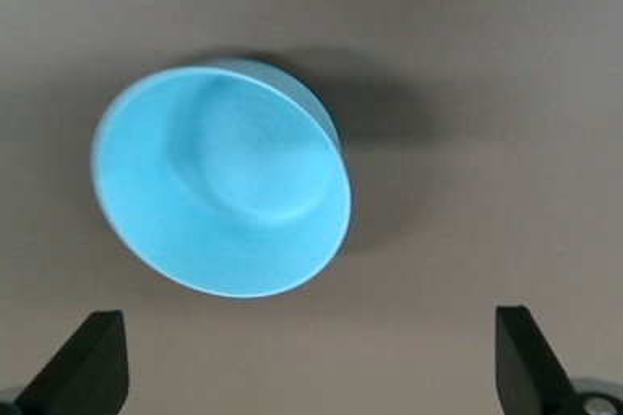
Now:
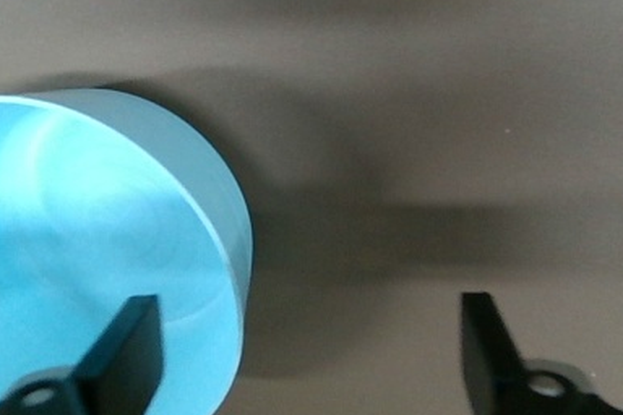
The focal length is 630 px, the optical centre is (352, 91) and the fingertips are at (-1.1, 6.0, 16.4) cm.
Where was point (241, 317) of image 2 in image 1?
[349, 186]
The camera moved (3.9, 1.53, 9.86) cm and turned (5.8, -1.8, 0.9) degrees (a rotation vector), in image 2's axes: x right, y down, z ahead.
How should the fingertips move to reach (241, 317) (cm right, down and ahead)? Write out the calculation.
Same point in image 1: (349, 186)
Lens distortion: small
With the camera's turn undone = (349, 186) rotated by (-5.8, 1.8, -0.9) degrees = (371, 252)
Disparity in x = 371 - 241 = 130 px
Pixels from centre = 371 - 352 = 19 px
Depth = (focal length * move right - pixels from centre * move ahead) / disparity = (630 * 3.9 - 19 * 9.86) / 130 = (2457 - 187.34) / 130 = 2269.66 / 130 = 17.5 cm
Right of the camera = (x - centre x) * depth / focal length = (241 - 352) * 17.5 / 630 = -3.1 cm
Down from the camera = (y - centre y) * depth / focal length = (317 - 91) * 17.5 / 630 = 6.3 cm
Offset = (right, down, depth) - fingertips = (-3.1, 6.3, 17.5) - (-1.1, 6.0, 16.4) = (-2.0, 0.3, 1.1) cm
Between the fingers? maybe
